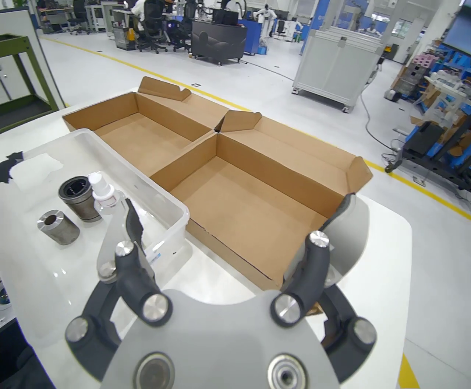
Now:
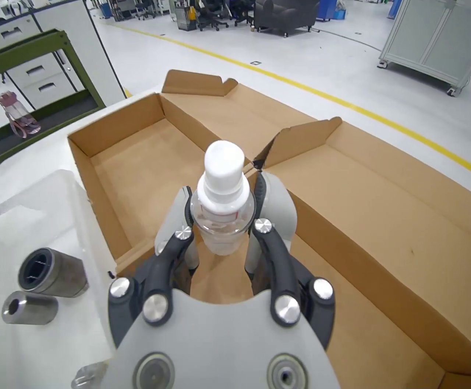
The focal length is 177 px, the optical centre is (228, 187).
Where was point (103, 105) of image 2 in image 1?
[57, 108]
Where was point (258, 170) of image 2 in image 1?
[217, 132]
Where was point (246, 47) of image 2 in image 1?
[185, 70]
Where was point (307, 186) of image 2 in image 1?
[245, 140]
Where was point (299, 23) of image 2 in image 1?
[230, 55]
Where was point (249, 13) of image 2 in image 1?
[186, 41]
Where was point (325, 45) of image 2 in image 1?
[253, 75]
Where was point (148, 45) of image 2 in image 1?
[82, 60]
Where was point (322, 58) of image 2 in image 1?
[251, 85]
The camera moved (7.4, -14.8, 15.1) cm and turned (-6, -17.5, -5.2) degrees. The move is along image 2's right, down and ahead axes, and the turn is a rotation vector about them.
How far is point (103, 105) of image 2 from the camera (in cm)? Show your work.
Same point in image 1: (57, 108)
Lens distortion: too large to triangulate
Depth ~ 84.4 cm
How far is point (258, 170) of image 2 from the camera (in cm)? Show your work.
Same point in image 1: (217, 132)
Lens distortion: small
Corrected for the turn = (217, 132) rotated by (6, 17.5, 5.2) degrees = (279, 110)
Disparity in y = 110 - 170 = -60 px
Pixels from centre = 110 - 187 = -77 px
Depth = (focal length * move down - pixels from centre * move ahead) / disparity = (177 * (-14.8) - (-77) * 15.1) / (-60) = (-2619.6 - (-1162.7)) / (-60) = -1456.9 / (-60) = 24.3 cm
